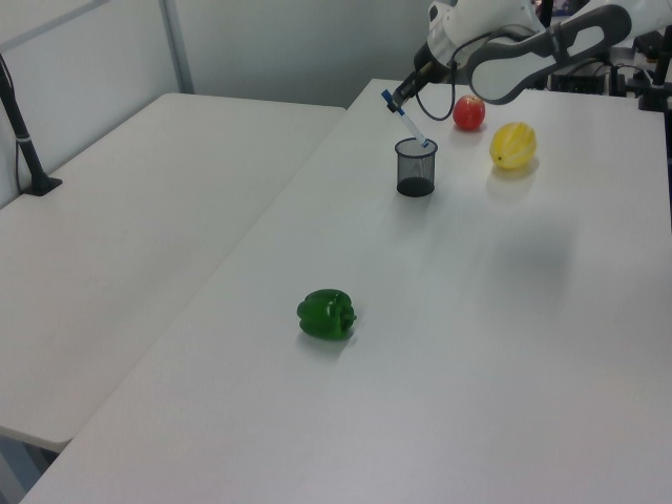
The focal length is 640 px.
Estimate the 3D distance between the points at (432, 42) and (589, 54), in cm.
29.5
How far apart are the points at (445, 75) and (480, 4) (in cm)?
16.4
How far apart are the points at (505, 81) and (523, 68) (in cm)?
3.3
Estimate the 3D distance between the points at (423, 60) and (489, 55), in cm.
18.9
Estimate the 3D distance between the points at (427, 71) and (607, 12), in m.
0.35
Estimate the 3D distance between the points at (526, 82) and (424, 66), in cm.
23.1
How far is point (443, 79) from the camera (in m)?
1.20
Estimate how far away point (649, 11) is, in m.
0.90
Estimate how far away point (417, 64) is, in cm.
119.3
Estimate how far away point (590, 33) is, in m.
0.93
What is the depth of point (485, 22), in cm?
105.9
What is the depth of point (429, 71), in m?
1.18
